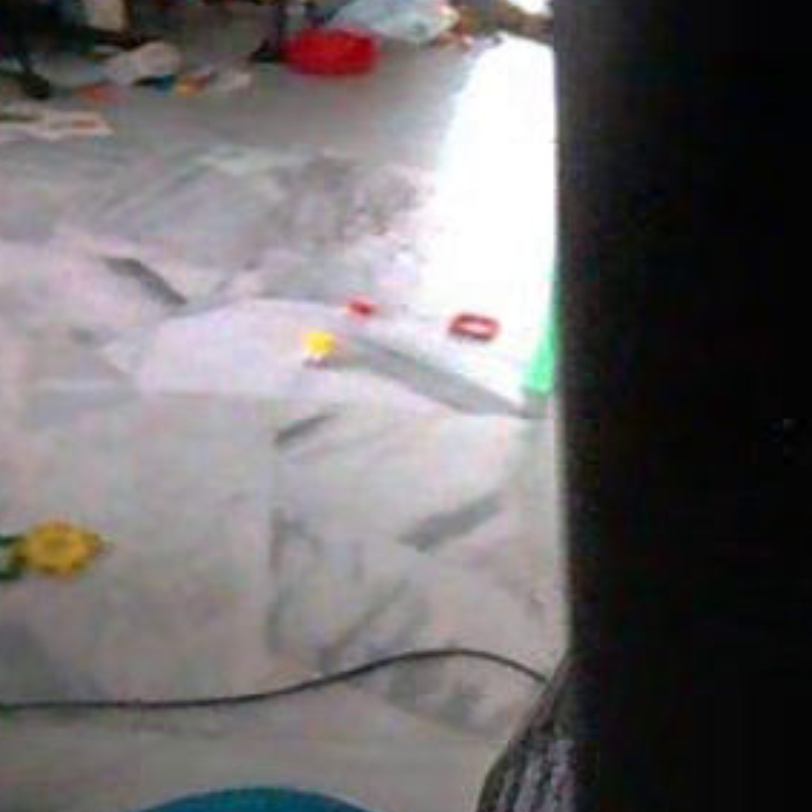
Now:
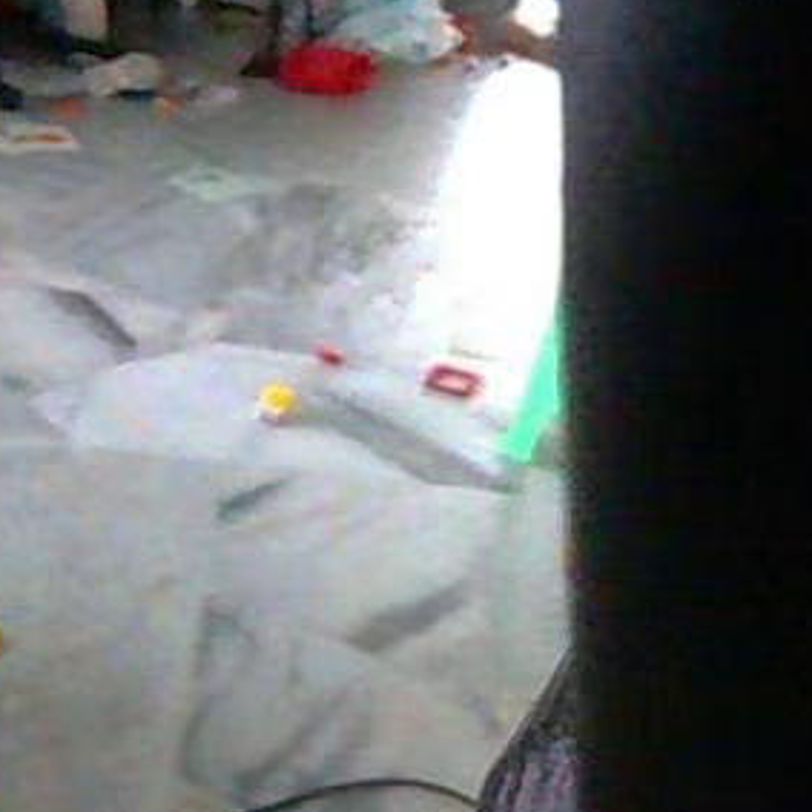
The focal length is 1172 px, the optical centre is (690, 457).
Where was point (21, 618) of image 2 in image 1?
[117, 528]
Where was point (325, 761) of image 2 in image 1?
[391, 636]
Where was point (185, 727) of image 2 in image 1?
[267, 612]
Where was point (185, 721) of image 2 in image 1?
[267, 607]
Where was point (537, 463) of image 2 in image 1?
[556, 393]
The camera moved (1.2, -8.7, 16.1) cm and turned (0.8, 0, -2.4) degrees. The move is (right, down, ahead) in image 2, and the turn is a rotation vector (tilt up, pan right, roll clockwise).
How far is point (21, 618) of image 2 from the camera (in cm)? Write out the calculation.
Same point in image 1: (117, 528)
Lens distortion: small
Without the rotation = (117, 528) rotated by (-0.8, 0, 2.4) degrees = (114, 520)
Disparity in y = 520 - 618 = -98 px
Pixels from centre = 520 - 457 = 63 px
Depth = (focal length * move down - pixels from centre * move ahead) / disparity = (1172 * (-8.7) - 63 * 16.1) / (-98) = (-10196.4 - 1014.3) / (-98) = -11210.7 / (-98) = 114.4 cm
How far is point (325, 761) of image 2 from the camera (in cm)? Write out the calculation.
Same point in image 1: (391, 636)
Lens distortion: small
Without the rotation = (391, 636) rotated by (-0.8, 0, 2.4) degrees = (383, 640)
Disparity in y = 640 - 761 = -121 px
Pixels from centre = 640 - 457 = 183 px
Depth = (focal length * move down - pixels from centre * move ahead) / disparity = (1172 * (-8.7) - 183 * 16.1) / (-121) = (-10196.4 - 2946.3) / (-121) = -13142.7 / (-121) = 108.6 cm
